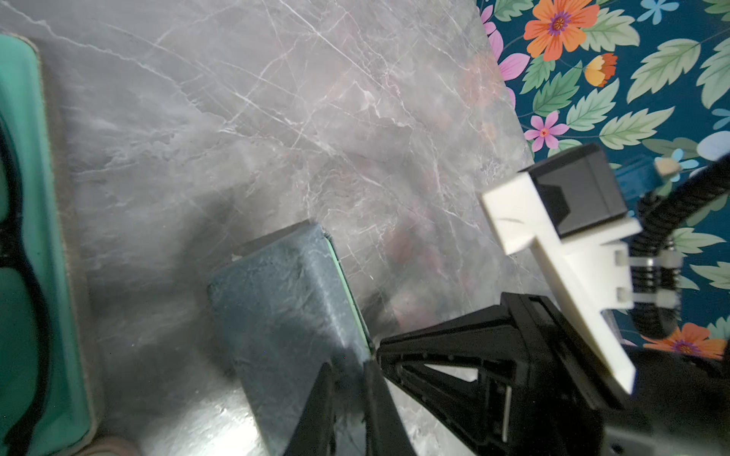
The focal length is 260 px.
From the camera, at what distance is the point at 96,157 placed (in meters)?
0.127

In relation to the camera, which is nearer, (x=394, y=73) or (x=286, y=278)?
(x=286, y=278)

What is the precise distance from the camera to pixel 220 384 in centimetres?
13.7

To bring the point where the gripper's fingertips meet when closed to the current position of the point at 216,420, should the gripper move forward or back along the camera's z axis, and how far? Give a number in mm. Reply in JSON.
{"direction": "forward", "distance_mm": 38}

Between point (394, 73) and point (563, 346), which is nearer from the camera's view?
point (563, 346)

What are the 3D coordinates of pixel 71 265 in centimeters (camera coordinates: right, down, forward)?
(-12.0, 1.5, 10.8)

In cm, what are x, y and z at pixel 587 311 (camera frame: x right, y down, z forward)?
(8.8, 2.9, 9.6)

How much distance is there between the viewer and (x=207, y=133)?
0.156 meters

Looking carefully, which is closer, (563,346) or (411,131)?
(563,346)

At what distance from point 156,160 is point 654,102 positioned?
1.901ft

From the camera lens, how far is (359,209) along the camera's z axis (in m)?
0.205

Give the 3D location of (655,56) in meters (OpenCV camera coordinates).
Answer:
(0.399, -0.213, 0.338)

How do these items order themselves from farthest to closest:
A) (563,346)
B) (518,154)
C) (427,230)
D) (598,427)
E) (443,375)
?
1. (518,154)
2. (427,230)
3. (443,375)
4. (563,346)
5. (598,427)

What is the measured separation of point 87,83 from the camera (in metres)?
0.131

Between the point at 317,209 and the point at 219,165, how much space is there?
0.219ft

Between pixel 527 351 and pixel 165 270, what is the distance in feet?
0.575

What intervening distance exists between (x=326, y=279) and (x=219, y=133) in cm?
12.3

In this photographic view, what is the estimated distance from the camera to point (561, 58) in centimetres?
40.0

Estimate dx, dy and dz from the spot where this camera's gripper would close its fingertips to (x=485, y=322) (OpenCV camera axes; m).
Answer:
(0.068, -0.005, 0.036)

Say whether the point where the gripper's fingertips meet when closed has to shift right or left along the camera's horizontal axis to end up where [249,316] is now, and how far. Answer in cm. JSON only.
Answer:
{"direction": "left", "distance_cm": 4.0}

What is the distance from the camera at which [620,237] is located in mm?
97

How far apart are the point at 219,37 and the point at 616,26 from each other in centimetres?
50.7

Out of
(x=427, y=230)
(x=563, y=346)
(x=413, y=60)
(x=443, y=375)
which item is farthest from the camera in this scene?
(x=413, y=60)

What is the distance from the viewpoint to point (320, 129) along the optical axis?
200 mm

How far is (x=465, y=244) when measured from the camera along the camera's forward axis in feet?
0.877

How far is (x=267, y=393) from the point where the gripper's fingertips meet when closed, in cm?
3.3

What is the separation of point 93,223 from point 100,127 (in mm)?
47
